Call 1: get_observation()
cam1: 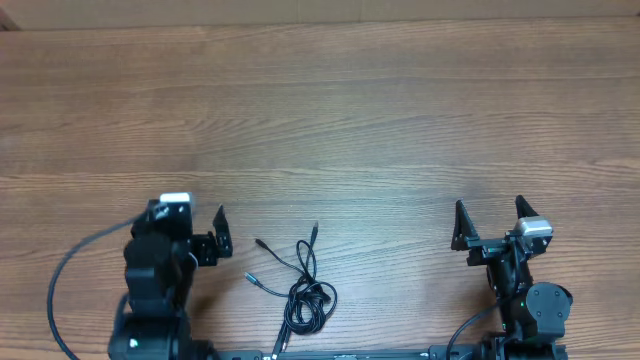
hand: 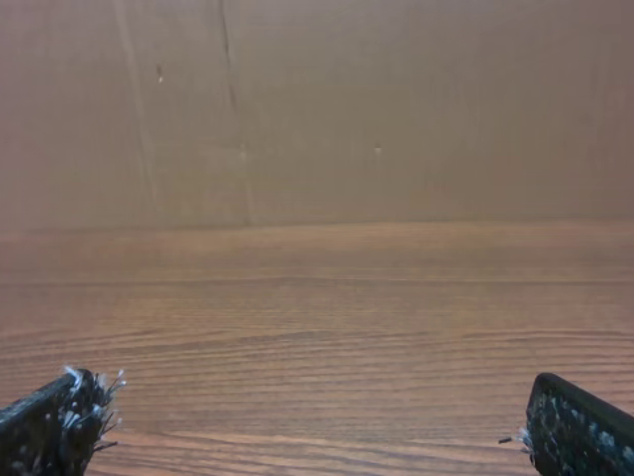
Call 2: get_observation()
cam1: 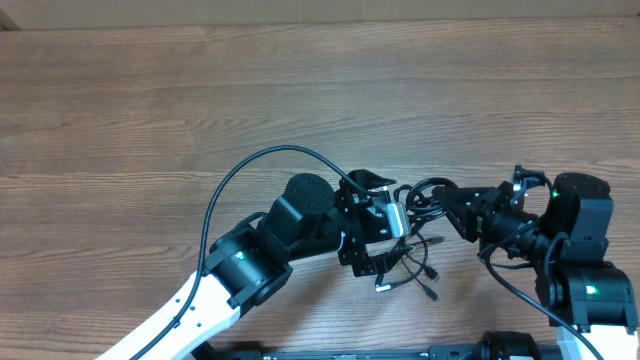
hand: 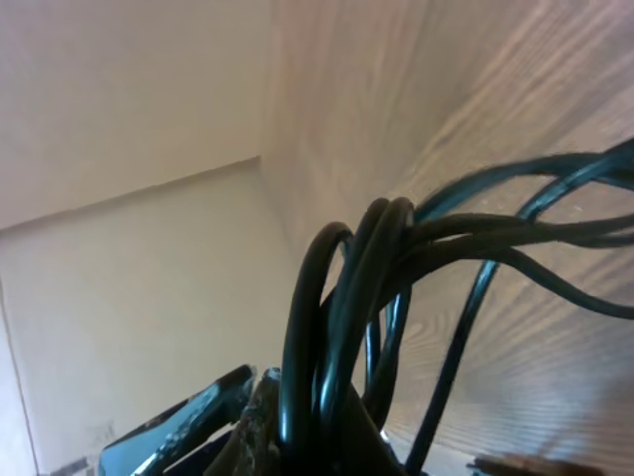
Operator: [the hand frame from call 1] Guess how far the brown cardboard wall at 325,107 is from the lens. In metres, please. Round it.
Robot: approx. 0.57m
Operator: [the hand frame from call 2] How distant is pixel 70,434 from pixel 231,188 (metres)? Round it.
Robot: approx. 0.66m
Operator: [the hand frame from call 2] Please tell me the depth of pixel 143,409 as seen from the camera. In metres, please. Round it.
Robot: approx. 0.93m
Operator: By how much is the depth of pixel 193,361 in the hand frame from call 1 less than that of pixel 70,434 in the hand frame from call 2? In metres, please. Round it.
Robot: 0.50m
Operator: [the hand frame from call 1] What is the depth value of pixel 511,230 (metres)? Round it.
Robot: approx. 0.57m
